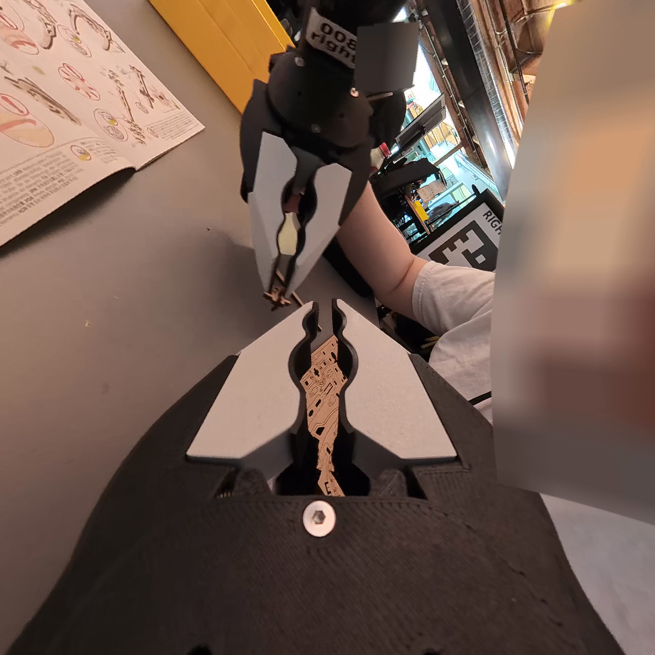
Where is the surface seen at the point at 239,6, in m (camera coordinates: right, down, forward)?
(-0.108, -0.398, 0.340)

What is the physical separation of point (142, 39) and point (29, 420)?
0.403 meters

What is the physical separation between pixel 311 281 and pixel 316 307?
21.9 cm

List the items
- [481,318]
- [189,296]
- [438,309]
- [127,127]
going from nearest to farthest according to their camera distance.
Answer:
[189,296] < [127,127] < [481,318] < [438,309]

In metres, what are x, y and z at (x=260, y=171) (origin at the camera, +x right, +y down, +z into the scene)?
(-0.043, -0.100, 0.177)

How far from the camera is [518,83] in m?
4.769

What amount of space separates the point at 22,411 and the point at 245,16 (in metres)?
0.488

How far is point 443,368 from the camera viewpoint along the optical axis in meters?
0.395

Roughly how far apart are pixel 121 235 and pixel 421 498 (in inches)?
7.91

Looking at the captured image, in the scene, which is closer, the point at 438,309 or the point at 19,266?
the point at 19,266

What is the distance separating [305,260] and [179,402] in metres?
0.131

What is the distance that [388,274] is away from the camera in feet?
1.451

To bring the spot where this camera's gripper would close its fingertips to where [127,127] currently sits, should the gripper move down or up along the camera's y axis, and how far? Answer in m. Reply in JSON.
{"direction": "up", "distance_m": 0.137}

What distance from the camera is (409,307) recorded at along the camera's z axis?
1.533ft

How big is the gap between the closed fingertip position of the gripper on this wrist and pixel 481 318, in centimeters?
30.7

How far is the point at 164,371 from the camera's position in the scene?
147 mm

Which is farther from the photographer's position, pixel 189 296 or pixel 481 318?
pixel 481 318

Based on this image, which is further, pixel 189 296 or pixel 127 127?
pixel 127 127

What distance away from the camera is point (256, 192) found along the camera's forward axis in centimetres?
17.6

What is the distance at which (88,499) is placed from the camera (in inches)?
4.02

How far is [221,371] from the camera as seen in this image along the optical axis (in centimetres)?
8.9

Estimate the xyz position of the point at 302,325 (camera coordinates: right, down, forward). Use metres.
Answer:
(-0.010, -0.001, 0.112)

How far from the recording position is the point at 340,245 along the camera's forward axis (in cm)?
41.7

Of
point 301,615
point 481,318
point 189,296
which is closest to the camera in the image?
point 301,615

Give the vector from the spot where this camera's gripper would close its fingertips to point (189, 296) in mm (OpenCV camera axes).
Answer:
(-91, -6, 30)

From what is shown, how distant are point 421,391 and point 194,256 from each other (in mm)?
191

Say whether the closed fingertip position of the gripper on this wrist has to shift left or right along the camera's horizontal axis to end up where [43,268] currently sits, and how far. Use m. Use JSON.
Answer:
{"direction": "left", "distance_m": 0.129}
